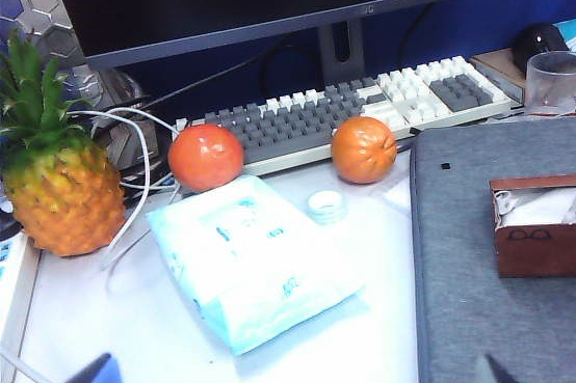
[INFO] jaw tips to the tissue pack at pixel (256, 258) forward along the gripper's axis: 246 millimeters
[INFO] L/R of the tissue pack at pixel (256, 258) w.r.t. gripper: Left
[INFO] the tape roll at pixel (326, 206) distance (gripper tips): 403 millimeters
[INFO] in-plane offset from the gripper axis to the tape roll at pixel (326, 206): 10 millimeters left, 193 millimeters down
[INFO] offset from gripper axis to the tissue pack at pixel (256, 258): 65 millimeters left, 176 millimeters down
